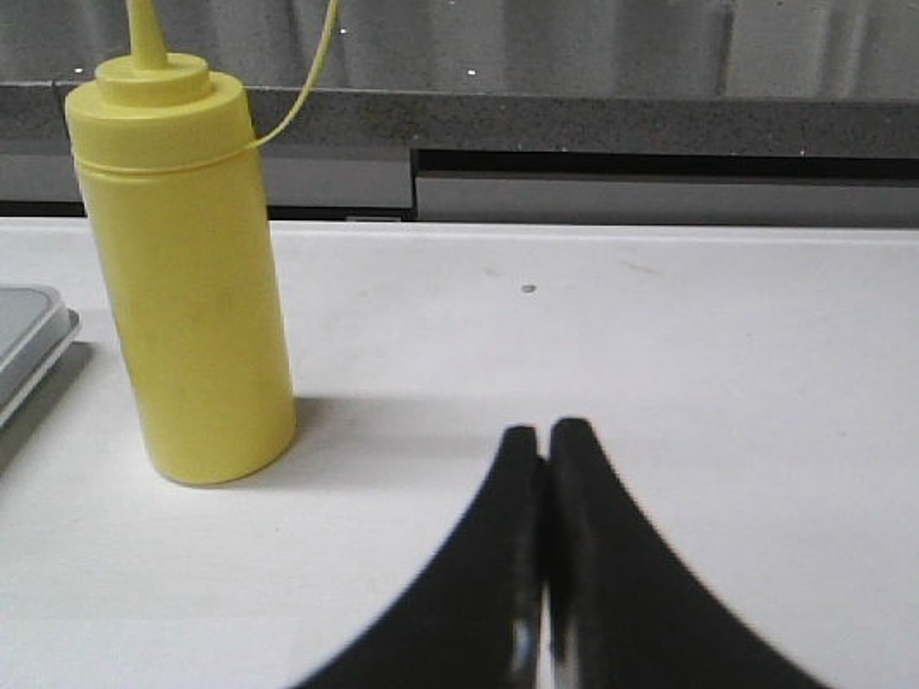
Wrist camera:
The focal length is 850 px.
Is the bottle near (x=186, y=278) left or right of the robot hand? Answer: left
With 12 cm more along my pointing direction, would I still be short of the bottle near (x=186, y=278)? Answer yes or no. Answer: Yes
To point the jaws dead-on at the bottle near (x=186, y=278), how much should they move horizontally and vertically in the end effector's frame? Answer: 13.7 cm left; 4.7 cm down
